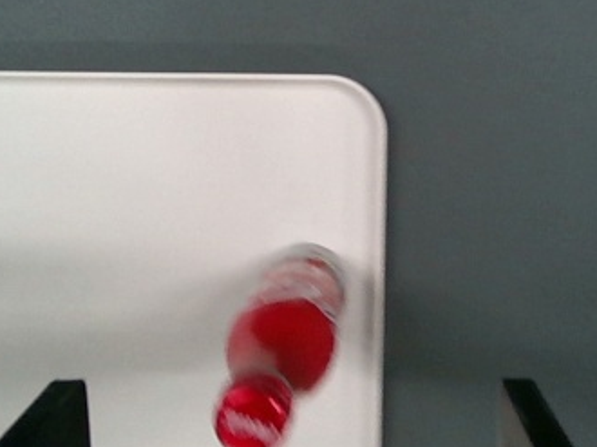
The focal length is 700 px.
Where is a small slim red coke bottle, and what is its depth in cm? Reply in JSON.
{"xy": [283, 337], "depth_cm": 32.0}
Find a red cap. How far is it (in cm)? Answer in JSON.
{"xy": [255, 404], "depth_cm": 28.2}
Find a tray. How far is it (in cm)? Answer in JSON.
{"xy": [2, 234], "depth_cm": 44.0}
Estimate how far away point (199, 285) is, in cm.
43.6
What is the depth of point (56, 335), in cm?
44.4
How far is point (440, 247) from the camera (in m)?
0.43
